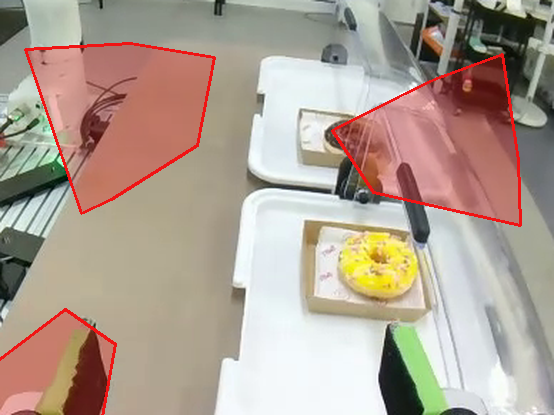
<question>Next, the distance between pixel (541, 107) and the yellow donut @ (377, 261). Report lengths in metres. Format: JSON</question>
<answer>{"answer_m": 3.386}</answer>
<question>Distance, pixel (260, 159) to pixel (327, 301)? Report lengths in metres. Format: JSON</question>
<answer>{"answer_m": 0.274}</answer>
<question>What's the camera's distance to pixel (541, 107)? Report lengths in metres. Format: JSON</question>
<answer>{"answer_m": 3.361}</answer>
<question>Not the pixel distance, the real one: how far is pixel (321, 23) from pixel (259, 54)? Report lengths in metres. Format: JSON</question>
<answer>{"answer_m": 3.160}</answer>
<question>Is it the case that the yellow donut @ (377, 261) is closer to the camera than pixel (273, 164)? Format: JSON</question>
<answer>{"answer": true}</answer>
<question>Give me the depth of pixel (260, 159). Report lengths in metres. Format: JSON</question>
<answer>{"answer_m": 0.752}</answer>
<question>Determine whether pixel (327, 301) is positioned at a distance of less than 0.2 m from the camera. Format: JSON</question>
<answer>{"answer": false}</answer>
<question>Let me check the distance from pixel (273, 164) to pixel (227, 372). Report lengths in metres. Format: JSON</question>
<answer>{"answer_m": 0.382}</answer>
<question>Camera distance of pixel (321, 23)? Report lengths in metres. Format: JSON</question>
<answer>{"answer_m": 4.048}</answer>
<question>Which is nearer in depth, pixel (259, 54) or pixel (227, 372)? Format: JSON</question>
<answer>{"answer": "pixel (227, 372)"}</answer>
